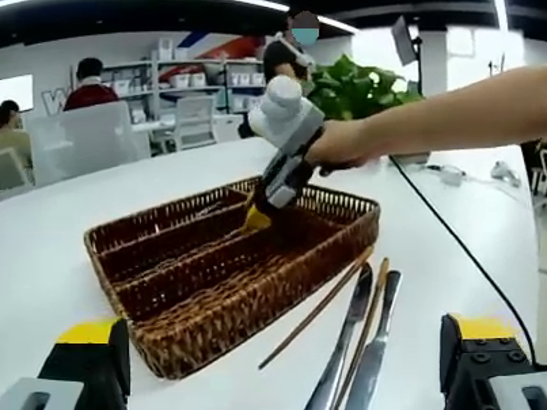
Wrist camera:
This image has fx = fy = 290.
Along the camera's viewing axis, the surface at column 456, row 97 is 25 centimetres out.
In the real scene, the surface at column 371, row 407 and the surface at column 402, row 378 are separated by 4 centimetres, point to point.
Measured in 3D, the distance from the surface at column 185, row 16 to the surface at column 456, row 97 is 491 centimetres.
The distance between the lens and the surface at column 371, row 407 is 16 centimetres.
From the surface at column 322, row 95 to the surface at column 405, row 254 it is 56 centimetres.
